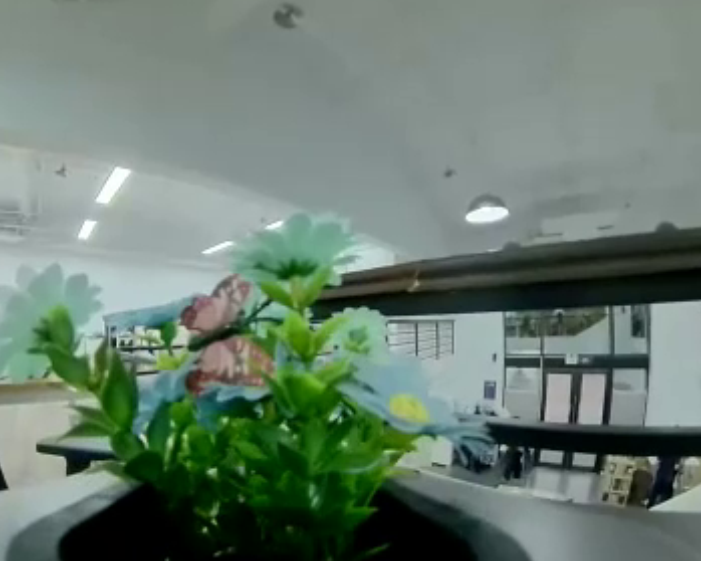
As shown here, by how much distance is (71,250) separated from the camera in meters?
4.639

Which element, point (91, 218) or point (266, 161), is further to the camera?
point (91, 218)

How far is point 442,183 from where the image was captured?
532.4cm

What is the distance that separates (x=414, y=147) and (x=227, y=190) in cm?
298.9

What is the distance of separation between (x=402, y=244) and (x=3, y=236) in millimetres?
7619

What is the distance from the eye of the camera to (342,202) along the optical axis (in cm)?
371.7

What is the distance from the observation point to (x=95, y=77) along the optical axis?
1.473 meters

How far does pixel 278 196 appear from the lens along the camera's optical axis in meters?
2.906

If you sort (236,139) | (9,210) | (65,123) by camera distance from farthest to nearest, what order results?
(9,210) > (236,139) > (65,123)

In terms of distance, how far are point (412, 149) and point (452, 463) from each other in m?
7.170

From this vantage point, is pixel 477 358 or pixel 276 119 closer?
pixel 276 119

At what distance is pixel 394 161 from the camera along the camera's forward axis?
15.608ft

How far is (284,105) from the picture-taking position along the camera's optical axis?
2.970 meters

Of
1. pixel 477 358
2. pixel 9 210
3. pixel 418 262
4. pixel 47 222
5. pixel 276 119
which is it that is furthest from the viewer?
pixel 477 358

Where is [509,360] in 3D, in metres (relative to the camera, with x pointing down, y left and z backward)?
(1.913, -4.079, -7.504)

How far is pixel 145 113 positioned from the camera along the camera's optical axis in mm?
1810

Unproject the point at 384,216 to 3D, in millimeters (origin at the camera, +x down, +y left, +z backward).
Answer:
(-951, -519, -4620)

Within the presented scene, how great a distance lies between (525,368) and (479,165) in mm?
5131

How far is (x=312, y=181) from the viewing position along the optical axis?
3293 mm

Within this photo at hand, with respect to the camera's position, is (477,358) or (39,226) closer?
(39,226)

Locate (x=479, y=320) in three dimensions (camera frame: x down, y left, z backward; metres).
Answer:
(0.945, -3.236, -7.653)

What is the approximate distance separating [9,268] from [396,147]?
24.421 ft

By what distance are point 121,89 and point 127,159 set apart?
56.8 centimetres
